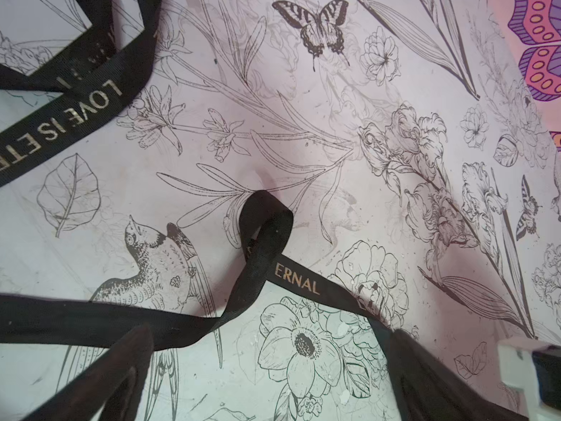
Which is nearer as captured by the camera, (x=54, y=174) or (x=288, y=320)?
(x=54, y=174)

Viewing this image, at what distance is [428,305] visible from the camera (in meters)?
0.287

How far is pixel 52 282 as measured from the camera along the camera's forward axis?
0.142m

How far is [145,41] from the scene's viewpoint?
156 mm

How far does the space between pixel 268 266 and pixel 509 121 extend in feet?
1.432

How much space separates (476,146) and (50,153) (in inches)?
18.01

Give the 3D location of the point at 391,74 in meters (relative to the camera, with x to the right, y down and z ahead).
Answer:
(0.124, -0.145, 0.278)

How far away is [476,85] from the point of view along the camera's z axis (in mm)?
349

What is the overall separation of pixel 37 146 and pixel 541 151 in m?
0.641

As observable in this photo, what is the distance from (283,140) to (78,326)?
0.193 meters

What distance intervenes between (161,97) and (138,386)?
0.544 feet

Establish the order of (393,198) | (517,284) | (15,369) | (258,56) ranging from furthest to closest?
(517,284)
(393,198)
(258,56)
(15,369)

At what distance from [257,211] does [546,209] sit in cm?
50.0

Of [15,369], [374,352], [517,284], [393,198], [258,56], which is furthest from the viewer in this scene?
[517,284]

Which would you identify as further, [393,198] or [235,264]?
[393,198]

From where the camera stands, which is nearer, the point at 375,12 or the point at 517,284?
the point at 375,12

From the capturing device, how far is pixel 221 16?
7.63 inches

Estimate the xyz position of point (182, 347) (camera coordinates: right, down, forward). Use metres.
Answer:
(-0.070, 0.091, 0.171)

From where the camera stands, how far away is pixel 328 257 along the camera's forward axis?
0.231 metres

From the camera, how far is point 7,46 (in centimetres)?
13.5

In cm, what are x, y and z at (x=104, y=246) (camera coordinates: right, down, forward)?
(-11.6, 2.2, 15.4)

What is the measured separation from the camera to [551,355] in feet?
0.549

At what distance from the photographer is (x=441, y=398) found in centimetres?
7.0
